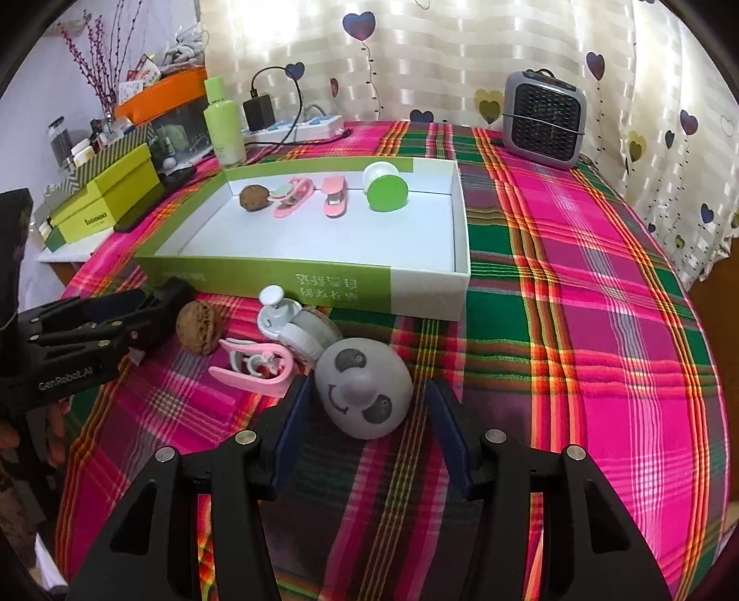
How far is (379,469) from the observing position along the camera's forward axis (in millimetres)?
107

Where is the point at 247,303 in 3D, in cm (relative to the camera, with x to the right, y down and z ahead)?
(-7.8, -0.5, 17.3)

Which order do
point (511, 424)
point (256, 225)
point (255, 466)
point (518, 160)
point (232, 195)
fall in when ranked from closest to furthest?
point (255, 466), point (511, 424), point (256, 225), point (232, 195), point (518, 160)

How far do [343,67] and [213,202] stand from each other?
0.404 metres

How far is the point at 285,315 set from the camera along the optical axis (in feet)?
0.468

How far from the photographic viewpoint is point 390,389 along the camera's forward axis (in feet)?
0.373

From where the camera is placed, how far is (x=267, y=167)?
0.816 ft

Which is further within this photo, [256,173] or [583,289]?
[256,173]

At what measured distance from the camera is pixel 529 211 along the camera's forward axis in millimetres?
221

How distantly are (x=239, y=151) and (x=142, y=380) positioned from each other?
360 millimetres

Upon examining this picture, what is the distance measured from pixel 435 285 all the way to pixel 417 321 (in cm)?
2.7

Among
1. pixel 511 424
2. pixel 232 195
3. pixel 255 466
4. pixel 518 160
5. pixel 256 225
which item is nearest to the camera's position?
pixel 255 466

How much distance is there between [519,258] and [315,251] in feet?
0.483

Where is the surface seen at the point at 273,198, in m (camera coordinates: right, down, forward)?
(-0.080, -0.096, 0.221)

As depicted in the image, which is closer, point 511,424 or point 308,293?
point 511,424

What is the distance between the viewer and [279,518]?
0.093m

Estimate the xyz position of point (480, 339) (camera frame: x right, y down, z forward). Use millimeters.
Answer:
(60, 15, 142)

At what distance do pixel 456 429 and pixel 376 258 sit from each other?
13.2 cm

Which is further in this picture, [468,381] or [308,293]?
[308,293]

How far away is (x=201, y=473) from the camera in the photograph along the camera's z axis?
61 millimetres

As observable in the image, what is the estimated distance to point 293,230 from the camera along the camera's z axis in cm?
21.9

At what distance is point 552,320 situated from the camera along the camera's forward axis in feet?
0.473

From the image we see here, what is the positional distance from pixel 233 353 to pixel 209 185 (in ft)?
0.681
